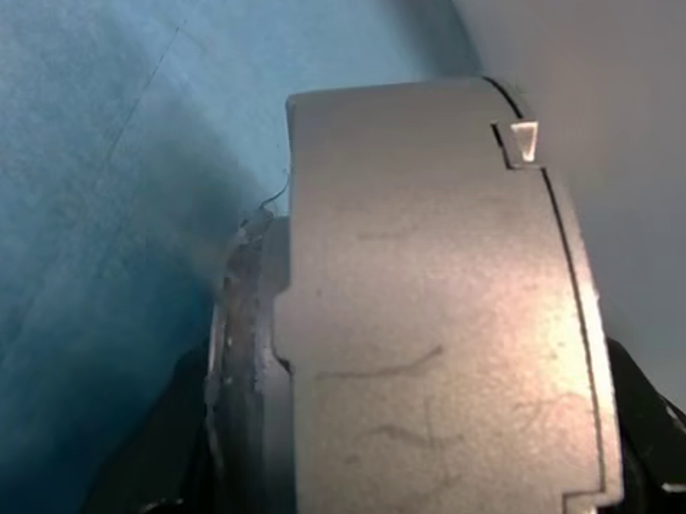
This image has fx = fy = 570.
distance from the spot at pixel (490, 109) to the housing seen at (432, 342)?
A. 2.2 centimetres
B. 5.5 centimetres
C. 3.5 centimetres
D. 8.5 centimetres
C
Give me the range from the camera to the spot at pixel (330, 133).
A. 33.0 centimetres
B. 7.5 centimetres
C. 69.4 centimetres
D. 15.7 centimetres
B
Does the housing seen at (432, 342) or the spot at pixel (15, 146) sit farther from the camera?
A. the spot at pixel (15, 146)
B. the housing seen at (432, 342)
A
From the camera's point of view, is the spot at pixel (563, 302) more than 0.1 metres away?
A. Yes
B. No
B
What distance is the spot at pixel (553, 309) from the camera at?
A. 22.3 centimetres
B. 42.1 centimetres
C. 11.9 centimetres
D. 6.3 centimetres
D
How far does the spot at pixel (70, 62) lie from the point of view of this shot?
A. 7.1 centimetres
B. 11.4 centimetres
B
